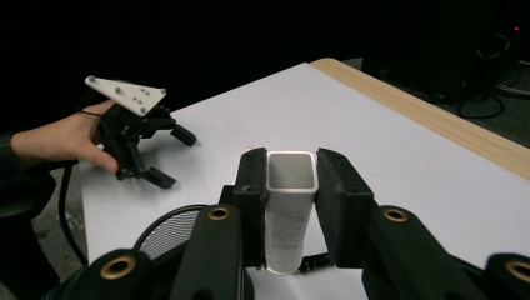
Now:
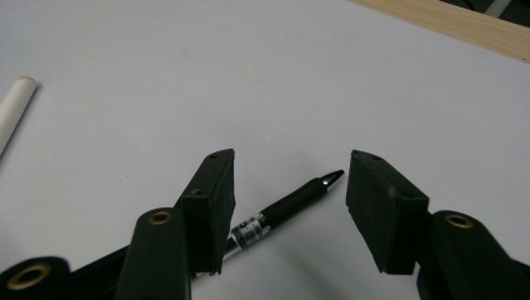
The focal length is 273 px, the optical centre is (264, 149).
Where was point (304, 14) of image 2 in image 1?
[405, 136]
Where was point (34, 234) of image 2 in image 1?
hidden
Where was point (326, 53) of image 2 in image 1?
[417, 164]
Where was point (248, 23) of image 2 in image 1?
[369, 136]
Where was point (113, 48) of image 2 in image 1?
[289, 137]
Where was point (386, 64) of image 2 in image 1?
[457, 179]
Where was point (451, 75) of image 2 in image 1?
[502, 195]
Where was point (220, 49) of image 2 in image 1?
[351, 150]
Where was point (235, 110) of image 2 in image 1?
hidden
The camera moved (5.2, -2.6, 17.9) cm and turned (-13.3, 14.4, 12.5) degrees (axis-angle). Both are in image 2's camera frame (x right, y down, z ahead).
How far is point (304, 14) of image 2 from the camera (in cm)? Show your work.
In image 1: (405, 136)
Lens distortion: small
Corrected for the turn = (405, 136) rotated by (13.3, -14.4, -12.5) degrees = (319, 53)
Disparity in y = 53 - 14 = 39 px
Pixels from centre = 53 - 149 = -96 px
Depth = (focal length · move down - pixels from centre · move ahead) / disparity = (273 · (-2.6) - (-96) · 17.9) / 39 = (-709.8 - (-1718.4)) / 39 = 1008.6 / 39 = 25.9 cm
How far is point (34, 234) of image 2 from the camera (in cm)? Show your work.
In image 1: hidden, so can't triangulate
Depth ≈ 15.3 cm
